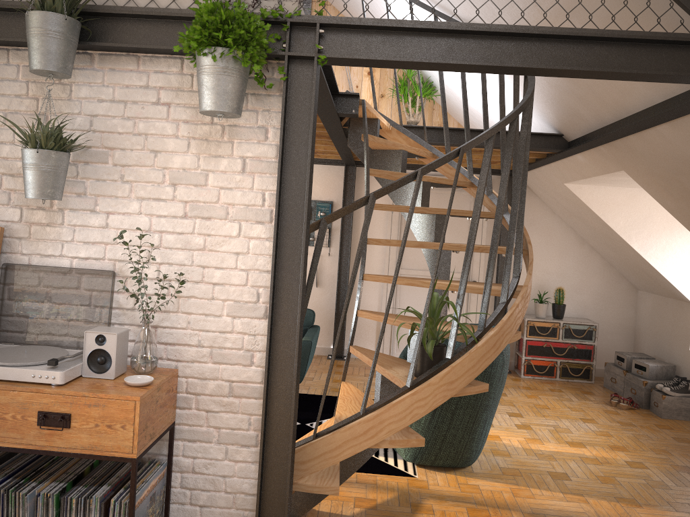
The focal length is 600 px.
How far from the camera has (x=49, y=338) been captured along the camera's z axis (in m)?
2.66

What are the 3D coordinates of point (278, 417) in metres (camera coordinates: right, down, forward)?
(-0.29, 0.81, 2.61)

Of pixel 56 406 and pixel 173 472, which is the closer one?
pixel 56 406

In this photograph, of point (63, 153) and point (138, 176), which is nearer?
point (63, 153)

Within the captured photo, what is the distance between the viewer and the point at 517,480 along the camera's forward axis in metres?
4.01

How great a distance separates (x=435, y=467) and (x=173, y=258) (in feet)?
8.33

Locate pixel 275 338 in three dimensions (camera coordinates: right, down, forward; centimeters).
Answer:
(-30, 46, 260)

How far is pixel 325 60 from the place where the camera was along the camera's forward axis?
254 centimetres

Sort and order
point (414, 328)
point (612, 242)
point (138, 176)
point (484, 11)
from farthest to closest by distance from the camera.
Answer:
point (612, 242) > point (484, 11) > point (414, 328) > point (138, 176)

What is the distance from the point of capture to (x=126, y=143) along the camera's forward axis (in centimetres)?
267

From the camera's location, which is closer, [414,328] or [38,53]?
[38,53]

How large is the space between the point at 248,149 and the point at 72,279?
3.23ft

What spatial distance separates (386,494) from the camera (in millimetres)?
3681

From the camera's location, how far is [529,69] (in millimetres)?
2504

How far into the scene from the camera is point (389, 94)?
727 centimetres

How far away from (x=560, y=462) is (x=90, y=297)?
3.52 meters

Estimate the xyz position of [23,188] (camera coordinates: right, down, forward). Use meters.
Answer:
(-1.45, -0.20, 2.69)

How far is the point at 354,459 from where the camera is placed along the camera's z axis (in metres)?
3.24

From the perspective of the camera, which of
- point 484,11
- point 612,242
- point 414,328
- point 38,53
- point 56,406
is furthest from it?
point 612,242

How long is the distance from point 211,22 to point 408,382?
6.00 ft

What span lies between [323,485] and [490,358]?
102cm

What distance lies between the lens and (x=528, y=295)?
3.36 metres

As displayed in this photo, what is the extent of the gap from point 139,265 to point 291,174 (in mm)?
798
